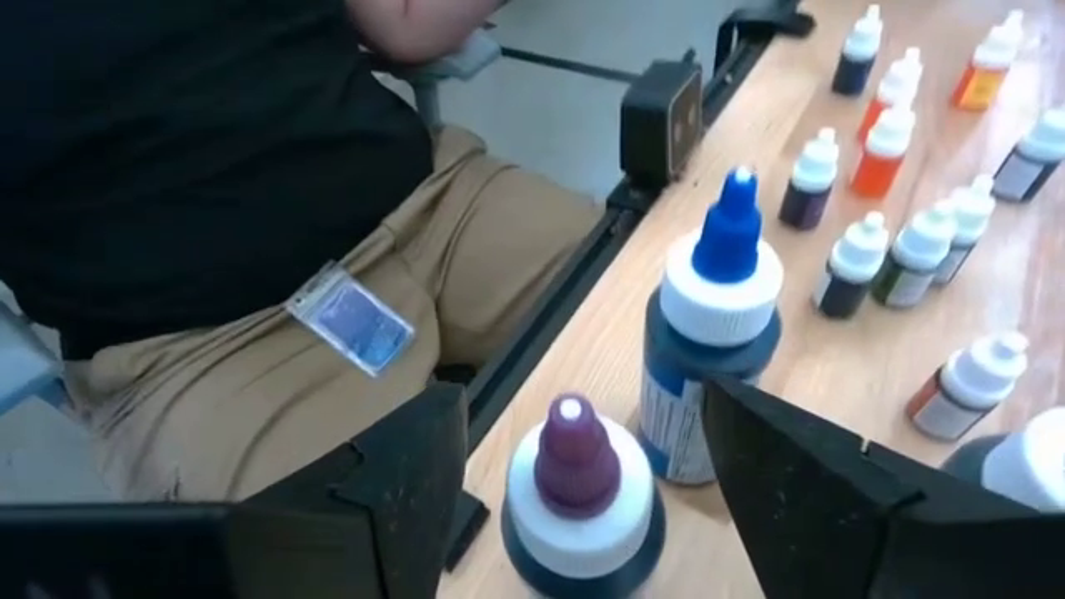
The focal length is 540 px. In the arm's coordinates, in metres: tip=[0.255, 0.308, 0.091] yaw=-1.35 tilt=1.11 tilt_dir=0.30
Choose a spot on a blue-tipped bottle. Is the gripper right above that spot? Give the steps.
Blue-tipped bottle: pixel (711, 333)
Going straight down, the gripper lands at: (611, 550)
Gap right in the image ≈ 0.030 m
Gap up in the image ≈ 0.020 m
Image right, in the arm's axes = (cos(yaw), sin(yaw)) = (cos(-1.35), sin(-1.35)) = (0.219, -0.976)
Image up, in the arm's axes = (-sin(yaw), cos(yaw)) = (0.976, 0.219)
Move = gap right × image right + gap up × image up = 0.030 × (0.219, -0.976) + 0.020 × (0.976, 0.219) = (0.026, -0.025) m
Target = tip + move = (0.255, 0.308) + (0.026, -0.025) = (0.281, 0.283) m
Length of the move = √(0.026² + (-0.025)²) = 0.036 m
Lined up (within 0.02 m)? 0.036 ≥ 0.02, so no
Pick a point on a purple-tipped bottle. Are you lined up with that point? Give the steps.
Purple-tipped bottle: pixel (573, 499)
Going straight down, the gripper lands at: (611, 550)
Gap right in the image ≈ -0.003 m
Gap up in the image ≈ -0.024 m (measured parallel to the ground, though from here the point appears above the landing spot)
Image right, in the arm's axes = (cos(yaw), sin(yaw)) = (cos(-1.35), sin(-1.35)) = (0.219, -0.976)
Image up, in the arm's axes = (-sin(yaw), cos(yaw)) = (0.976, 0.219)
Move = gap right × image right + gap up × image up = -0.003 × (0.219, -0.976) + (-0.024) × (0.976, 0.219) = (-0.024, -0.002) m
Target = tip + move = (0.255, 0.308) + (-0.024, -0.002) = (0.231, 0.306) m
Length of the move = √((-0.024)² + (-0.002)²) = 0.024 m
Lined up (within 0.02 m)? 0.024 ≥ 0.02, so no
